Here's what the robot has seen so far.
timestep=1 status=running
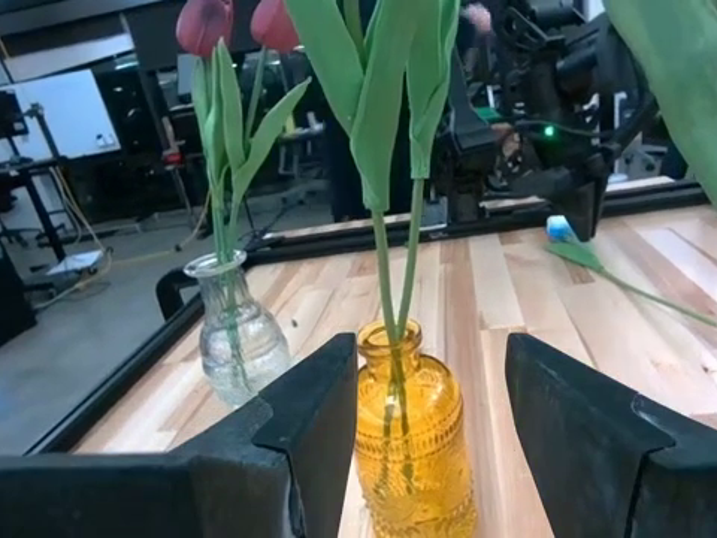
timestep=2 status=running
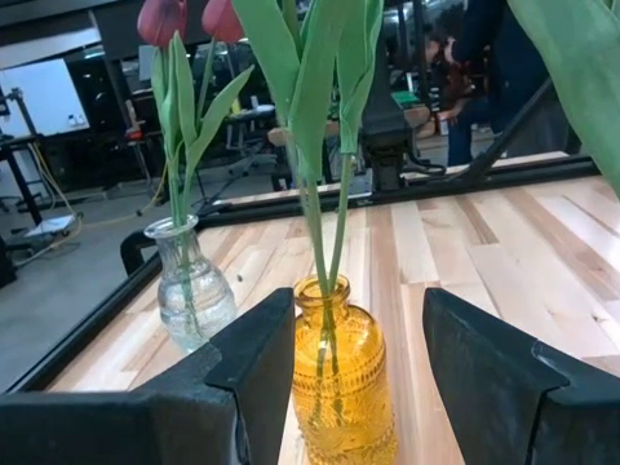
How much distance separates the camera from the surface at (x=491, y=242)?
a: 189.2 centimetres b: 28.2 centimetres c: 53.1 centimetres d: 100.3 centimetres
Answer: c
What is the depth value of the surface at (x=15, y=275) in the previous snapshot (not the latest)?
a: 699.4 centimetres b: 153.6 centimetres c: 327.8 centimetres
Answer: c
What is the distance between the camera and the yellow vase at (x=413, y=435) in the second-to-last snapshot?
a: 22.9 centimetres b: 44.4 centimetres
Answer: a
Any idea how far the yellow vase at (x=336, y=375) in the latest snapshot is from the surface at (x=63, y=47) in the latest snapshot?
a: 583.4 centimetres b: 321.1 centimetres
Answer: a
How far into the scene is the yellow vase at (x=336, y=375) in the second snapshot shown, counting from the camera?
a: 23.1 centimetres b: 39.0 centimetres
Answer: a
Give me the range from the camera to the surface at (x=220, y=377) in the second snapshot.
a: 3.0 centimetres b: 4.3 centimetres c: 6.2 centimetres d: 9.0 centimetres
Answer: c
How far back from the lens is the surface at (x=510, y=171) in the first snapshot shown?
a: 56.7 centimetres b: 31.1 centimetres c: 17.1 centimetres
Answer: a
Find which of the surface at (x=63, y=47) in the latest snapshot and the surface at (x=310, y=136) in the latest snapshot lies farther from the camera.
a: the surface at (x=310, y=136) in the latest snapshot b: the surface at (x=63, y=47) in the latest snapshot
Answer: b
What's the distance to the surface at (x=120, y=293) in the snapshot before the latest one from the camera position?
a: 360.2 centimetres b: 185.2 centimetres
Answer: a
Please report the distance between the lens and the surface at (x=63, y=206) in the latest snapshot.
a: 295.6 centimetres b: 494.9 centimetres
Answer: b
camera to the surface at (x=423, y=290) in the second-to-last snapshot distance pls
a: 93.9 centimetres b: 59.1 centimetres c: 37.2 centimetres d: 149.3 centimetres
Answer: b
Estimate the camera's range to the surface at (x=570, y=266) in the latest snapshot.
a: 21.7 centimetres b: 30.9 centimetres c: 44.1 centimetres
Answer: c
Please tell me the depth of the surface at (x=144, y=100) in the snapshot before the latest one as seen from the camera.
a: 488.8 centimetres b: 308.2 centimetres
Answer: a
